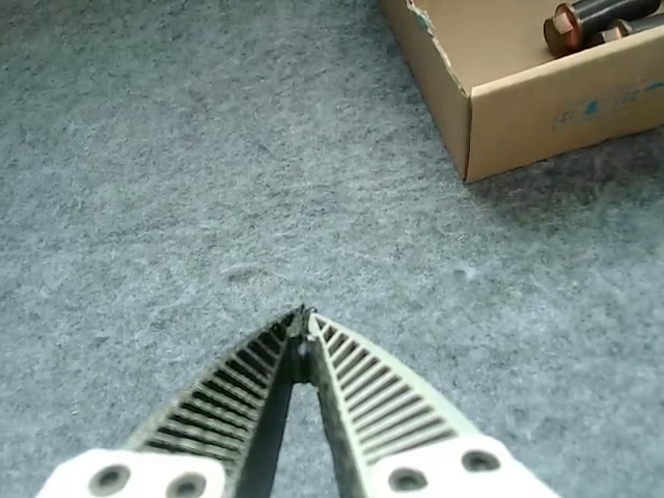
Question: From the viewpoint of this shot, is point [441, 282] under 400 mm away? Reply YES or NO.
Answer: YES

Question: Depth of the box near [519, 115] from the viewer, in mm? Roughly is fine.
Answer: 163 mm

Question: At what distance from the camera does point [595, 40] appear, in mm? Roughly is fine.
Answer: 197 mm

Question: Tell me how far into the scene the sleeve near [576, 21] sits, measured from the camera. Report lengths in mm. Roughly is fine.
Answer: 195 mm

